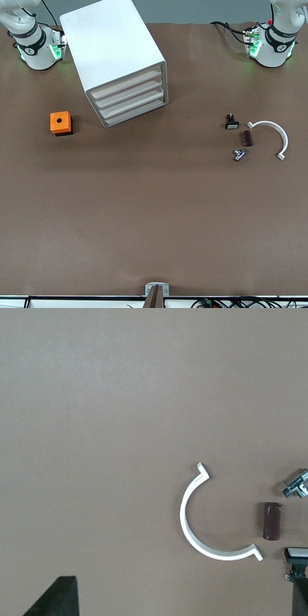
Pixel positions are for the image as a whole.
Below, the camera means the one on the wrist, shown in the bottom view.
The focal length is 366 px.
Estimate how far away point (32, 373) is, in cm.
61.3
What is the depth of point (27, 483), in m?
0.642
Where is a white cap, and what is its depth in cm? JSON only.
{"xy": [301, 558], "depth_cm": 62.9}
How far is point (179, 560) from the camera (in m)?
0.662
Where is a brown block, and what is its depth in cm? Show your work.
Position in the image: (269, 520)
Edge pixels: (270, 540), (272, 502)
Size in pixels = √((272 − 270)² + (540 − 502)²) = 38 px
Real size ≈ 6.5 cm
Depth = focal length × real size ÷ size in pixels = 366 × 6.5 ÷ 38 = 62.6 cm
